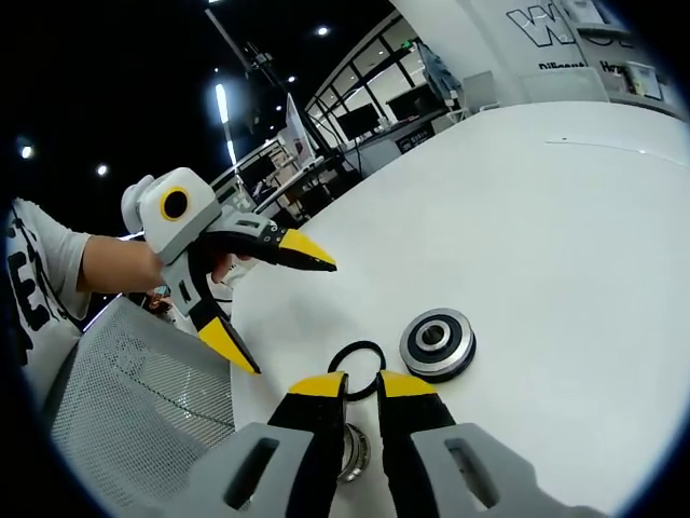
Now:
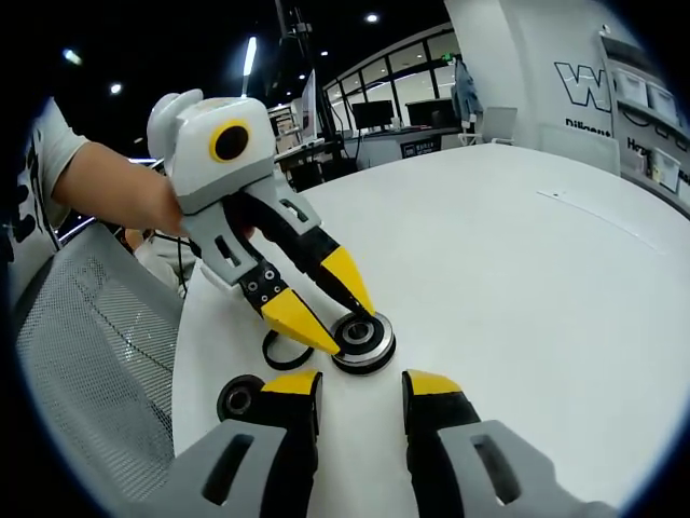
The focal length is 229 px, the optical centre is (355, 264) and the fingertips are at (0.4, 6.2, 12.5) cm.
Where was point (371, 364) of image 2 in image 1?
[455, 368]
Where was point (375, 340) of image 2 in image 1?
[454, 341]
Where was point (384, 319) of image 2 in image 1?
[458, 315]
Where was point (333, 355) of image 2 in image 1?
[410, 367]
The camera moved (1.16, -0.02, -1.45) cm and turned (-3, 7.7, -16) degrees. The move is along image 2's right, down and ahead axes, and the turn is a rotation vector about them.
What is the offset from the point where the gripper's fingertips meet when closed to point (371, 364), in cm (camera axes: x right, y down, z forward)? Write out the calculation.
In image 1: (455, 368)
Lens distortion: too large to triangulate
Estimated depth ≈ 12.5 cm
Right of the camera ≈ 0.9 cm
Down from the camera ≈ 5.9 cm
Offset = (right, down, depth) - fingertips = (0.9, 5.9, 12.5) - (0.4, 6.2, 12.5) = (0.5, -0.3, 0.0) cm
Between the fingers? yes
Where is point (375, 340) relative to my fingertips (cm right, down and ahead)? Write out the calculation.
In image 1: (454, 341)
Lens distortion: too large to triangulate
Estimated depth ≈ 13.1 cm
Right of the camera ≈ 1.2 cm
Down from the camera ≈ 4.5 cm
Offset = (right, down, depth) - fingertips = (1.2, 4.5, 13.1) - (0.4, 6.2, 12.5) = (0.8, -1.7, 0.6) cm
Between the fingers? maybe
